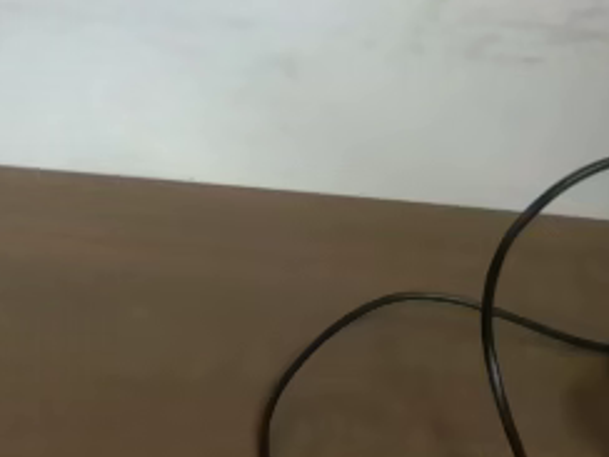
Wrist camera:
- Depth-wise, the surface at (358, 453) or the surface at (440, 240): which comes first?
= surface at (358, 453)
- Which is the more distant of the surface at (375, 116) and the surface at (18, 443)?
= surface at (375, 116)
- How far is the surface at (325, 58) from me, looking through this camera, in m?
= 0.596
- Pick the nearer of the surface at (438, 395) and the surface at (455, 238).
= surface at (438, 395)
